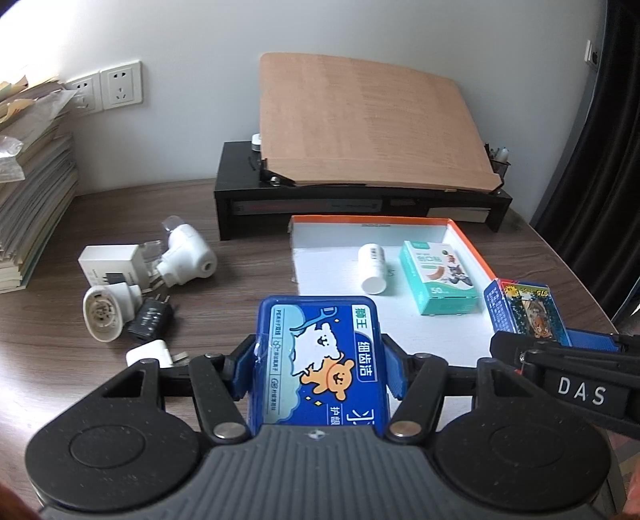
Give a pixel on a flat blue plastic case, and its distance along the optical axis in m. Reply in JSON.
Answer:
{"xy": [320, 360], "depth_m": 0.120}

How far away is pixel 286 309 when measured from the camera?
13.4 cm

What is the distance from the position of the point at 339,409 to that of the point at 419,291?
0.239 metres

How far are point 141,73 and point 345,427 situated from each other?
573 mm

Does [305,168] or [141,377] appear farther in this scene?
[305,168]

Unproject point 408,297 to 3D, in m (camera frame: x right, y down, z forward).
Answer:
(0.104, 0.028, 0.336)

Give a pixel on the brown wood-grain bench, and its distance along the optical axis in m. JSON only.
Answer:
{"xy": [239, 275], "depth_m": 0.341}

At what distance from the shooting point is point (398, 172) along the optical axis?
0.369 m

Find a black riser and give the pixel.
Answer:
[359,195]

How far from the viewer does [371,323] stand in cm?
13.1

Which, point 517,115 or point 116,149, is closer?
point 116,149

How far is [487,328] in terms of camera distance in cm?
31.1

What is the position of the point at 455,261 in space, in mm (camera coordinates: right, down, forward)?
(169, -14, 345)

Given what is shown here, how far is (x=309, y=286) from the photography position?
0.336 m

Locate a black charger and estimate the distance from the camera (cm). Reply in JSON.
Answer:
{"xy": [153, 319], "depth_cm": 25.5}

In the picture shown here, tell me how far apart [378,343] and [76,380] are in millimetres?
287

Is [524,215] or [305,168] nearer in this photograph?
[305,168]

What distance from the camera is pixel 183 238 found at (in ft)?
0.994

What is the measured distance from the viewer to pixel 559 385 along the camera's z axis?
0.258 feet

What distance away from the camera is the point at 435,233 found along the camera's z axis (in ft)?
1.313

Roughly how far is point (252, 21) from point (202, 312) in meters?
0.458
